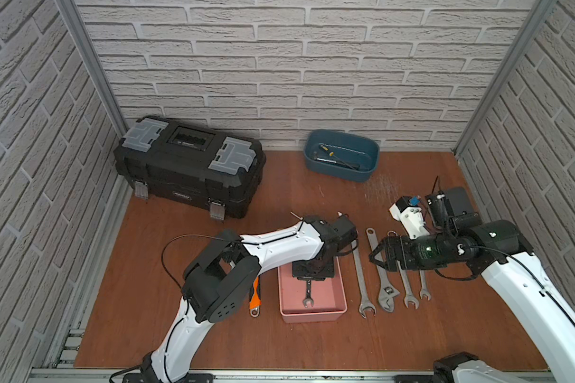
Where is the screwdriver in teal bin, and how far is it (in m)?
(332, 154), 1.203 m
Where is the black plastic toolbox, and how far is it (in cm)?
(235, 166), 93.8 cm
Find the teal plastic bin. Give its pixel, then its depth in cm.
(346, 154), 121.4 cm
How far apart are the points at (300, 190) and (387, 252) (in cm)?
49.0
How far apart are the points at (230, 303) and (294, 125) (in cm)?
78.1
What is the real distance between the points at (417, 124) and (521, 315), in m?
0.831
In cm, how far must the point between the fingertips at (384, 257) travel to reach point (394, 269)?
9.3
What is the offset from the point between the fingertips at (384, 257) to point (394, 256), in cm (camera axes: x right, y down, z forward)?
-0.9, -2.2, -9.2
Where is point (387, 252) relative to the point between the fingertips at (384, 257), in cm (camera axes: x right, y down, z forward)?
-2.1, -3.0, -9.0
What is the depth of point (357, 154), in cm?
121.2
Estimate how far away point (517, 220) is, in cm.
97.3
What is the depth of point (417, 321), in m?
0.861
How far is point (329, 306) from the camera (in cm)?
87.3
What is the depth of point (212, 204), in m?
0.993
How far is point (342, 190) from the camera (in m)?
1.122
